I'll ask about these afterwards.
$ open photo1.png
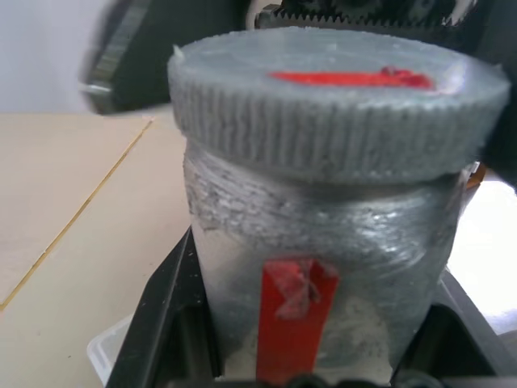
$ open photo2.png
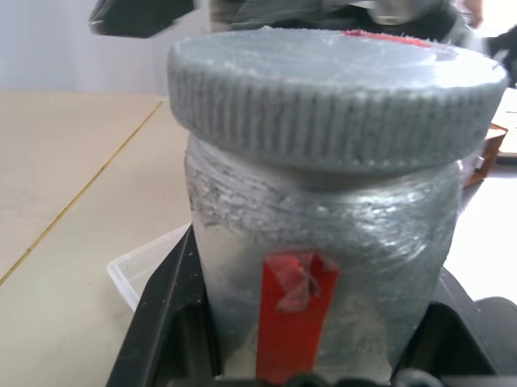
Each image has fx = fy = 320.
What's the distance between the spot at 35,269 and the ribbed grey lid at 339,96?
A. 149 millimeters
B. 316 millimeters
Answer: B
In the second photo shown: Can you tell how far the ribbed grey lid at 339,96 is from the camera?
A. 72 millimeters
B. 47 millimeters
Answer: B
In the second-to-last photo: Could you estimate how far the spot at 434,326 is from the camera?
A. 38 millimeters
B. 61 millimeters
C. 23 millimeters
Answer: B
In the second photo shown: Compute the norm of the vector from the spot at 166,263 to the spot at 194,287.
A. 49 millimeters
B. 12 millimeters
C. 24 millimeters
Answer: B
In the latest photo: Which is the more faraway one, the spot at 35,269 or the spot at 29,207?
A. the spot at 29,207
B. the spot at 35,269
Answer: A
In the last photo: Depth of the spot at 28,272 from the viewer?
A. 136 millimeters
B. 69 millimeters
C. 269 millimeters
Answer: C
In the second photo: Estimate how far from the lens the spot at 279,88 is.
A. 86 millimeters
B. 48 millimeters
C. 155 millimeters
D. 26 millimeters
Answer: B
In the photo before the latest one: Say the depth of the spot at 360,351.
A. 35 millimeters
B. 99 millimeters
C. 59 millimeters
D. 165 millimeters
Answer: C
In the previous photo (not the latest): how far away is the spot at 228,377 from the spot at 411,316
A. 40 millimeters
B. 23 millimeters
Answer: A
